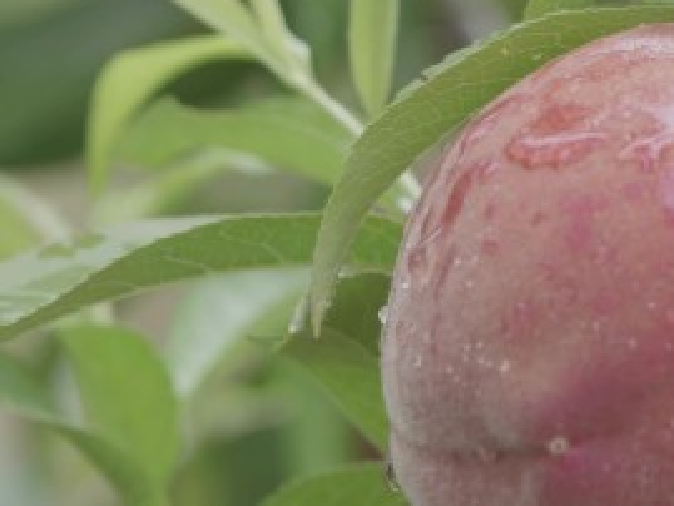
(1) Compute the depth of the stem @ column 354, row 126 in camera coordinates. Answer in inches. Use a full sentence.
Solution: Seen from the camera, the stem @ column 354, row 126 lies at a depth of 24.0 in.
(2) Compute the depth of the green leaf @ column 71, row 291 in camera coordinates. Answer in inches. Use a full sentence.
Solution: Seen from the camera, the green leaf @ column 71, row 291 lies at a depth of 20.5 in.
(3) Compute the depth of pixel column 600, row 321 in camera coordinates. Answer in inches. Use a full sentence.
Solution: Seen from the camera, pixel column 600, row 321 lies at a depth of 18.4 in.
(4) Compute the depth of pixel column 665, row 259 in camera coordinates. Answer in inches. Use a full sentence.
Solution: Seen from the camera, pixel column 665, row 259 lies at a depth of 18.4 in.
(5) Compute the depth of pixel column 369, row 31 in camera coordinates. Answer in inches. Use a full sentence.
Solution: Seen from the camera, pixel column 369, row 31 lies at a depth of 23.7 in.
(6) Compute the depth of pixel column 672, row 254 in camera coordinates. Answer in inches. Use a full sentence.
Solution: Seen from the camera, pixel column 672, row 254 lies at a depth of 18.4 in.
